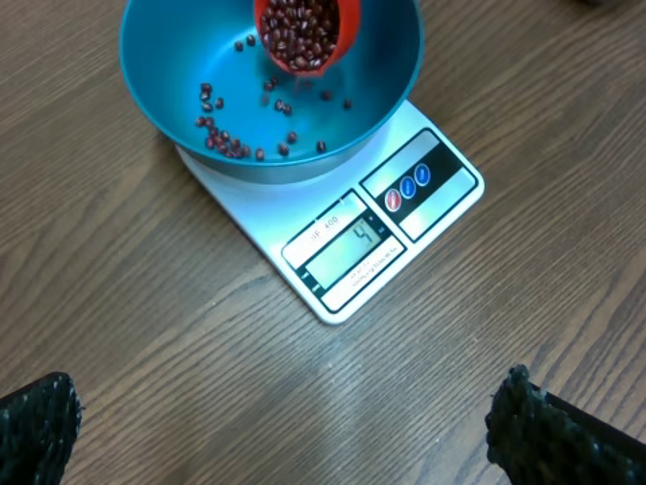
### Right or left: which way to slide the gripper toward the white scale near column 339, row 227?
Right

### How much approach distance remains between the fingertips and the white scale?
19.5 centimetres

